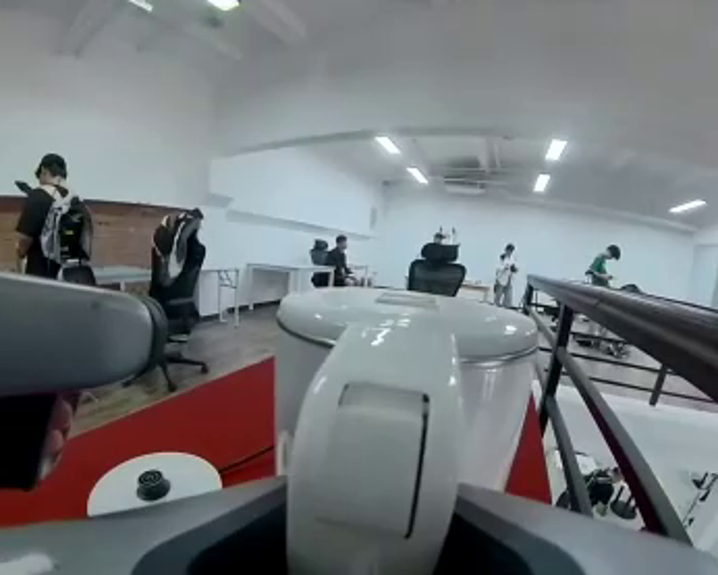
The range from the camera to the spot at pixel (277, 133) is 3.00 m.
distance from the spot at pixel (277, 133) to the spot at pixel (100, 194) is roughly 1.80 m
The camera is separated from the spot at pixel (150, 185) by 2.88 m.
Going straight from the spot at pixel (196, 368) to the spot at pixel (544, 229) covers 5.60 m.
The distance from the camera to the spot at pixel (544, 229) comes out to 5.03 m.
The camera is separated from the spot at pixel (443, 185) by 5.60 m.
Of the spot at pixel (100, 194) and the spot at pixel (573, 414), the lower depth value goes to the spot at pixel (573, 414).
